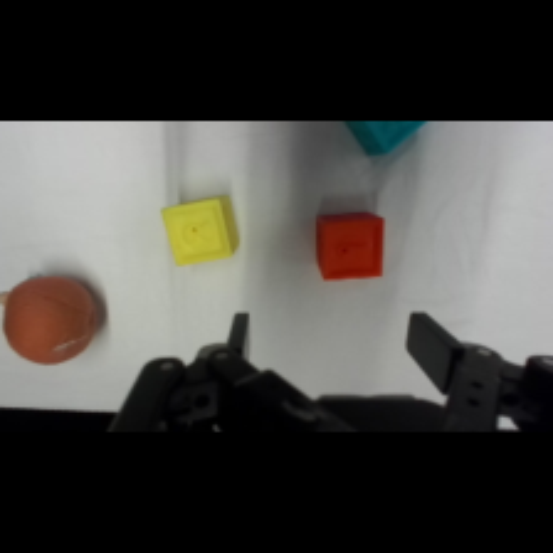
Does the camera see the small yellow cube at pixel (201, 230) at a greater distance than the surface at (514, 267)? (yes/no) No
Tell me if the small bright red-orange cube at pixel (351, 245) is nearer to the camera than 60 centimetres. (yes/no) Yes
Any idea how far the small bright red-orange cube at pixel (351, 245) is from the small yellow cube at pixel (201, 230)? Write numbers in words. Fourteen centimetres
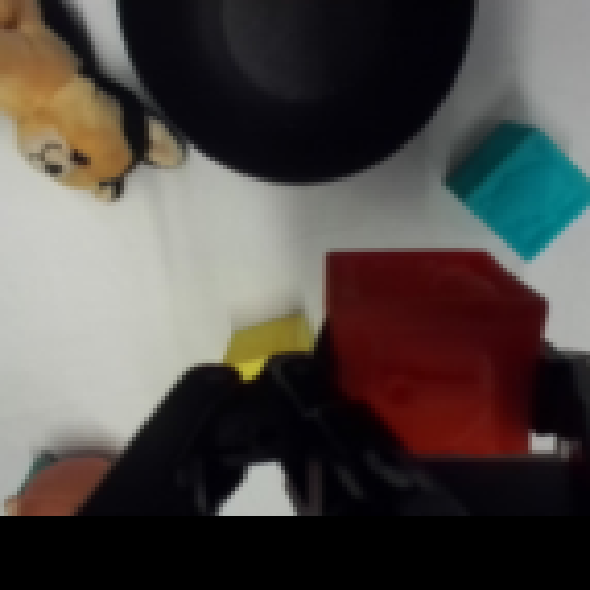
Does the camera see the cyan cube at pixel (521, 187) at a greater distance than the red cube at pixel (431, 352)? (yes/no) Yes
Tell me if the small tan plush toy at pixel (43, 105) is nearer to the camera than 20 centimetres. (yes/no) No
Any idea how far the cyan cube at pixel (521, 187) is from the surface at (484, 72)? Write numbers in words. Eight centimetres
